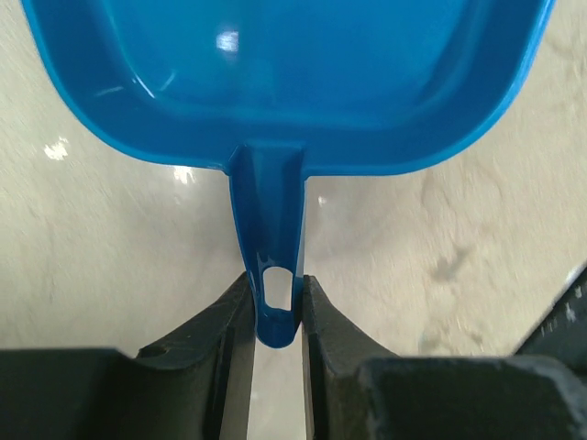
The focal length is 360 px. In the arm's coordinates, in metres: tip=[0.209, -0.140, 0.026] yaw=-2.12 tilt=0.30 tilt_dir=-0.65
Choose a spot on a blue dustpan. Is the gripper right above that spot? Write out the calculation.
Blue dustpan: pixel (276, 93)
Spot straight below the gripper: (279, 281)
Gap right in the picture ≈ 0.001 m
Gap up in the picture ≈ 0.073 m
Picture right, in the arm's axes = (cos(yaw), sin(yaw)) = (cos(-2.12), sin(-2.12)) = (-0.522, -0.853)
Picture up, in the arm's axes = (-sin(yaw), cos(yaw)) = (0.853, -0.522)
Move = gap right × picture right + gap up × picture up = 0.001 × (-0.522, -0.853) + 0.073 × (0.853, -0.522) = (0.062, -0.039) m
Target = tip + move = (0.209, -0.140) + (0.062, -0.039) = (0.271, -0.179) m
Distance to move = √(0.062² + (-0.039)²) = 0.073 m
Lined up (within 0.02 m)? 0.073 ≥ 0.02, so no
